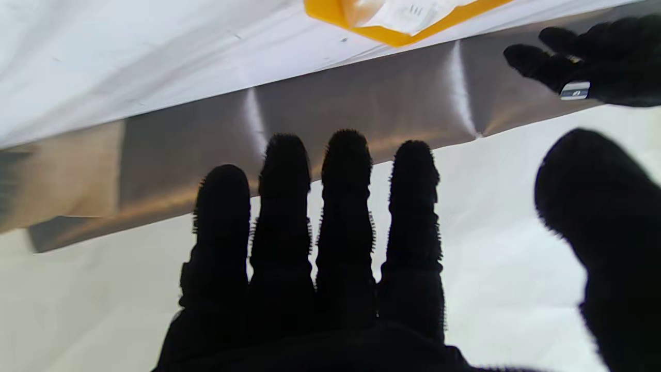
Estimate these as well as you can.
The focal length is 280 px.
Estimate the camera's range to the spot at (529,131). In millimeters, please. Roughly is fine. about 577 millimeters
How far apart are the spot at (473,247) and the spot at (286,25) in real space, point to point in millimeters? Roughly is fine. about 509 millimeters
Measure the spot at (15,335) to the spot at (480,244), straight line. In millimeters, please. Roughly is fine. about 791 millimeters
